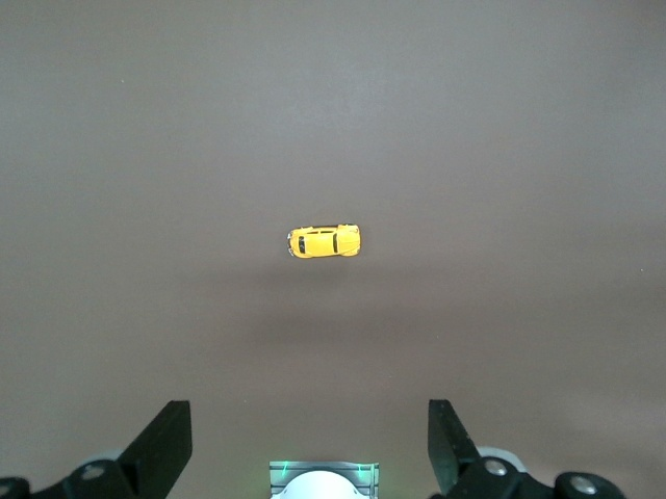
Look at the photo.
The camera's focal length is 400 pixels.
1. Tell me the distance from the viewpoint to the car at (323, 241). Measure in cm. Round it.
In camera coordinates, the car at (323, 241) has a depth of 60 centimeters.
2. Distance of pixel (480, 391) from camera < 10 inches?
nope
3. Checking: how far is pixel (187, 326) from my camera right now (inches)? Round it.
Pixel (187, 326) is at a depth of 26 inches.
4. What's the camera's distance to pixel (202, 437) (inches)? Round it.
From the viewpoint of this photo, pixel (202, 437) is 28 inches away.
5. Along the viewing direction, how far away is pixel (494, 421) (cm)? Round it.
Pixel (494, 421) lies at roughly 69 centimeters from the camera.
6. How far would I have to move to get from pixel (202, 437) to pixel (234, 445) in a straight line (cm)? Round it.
The distance separating pixel (202, 437) and pixel (234, 445) is roughly 6 centimeters.
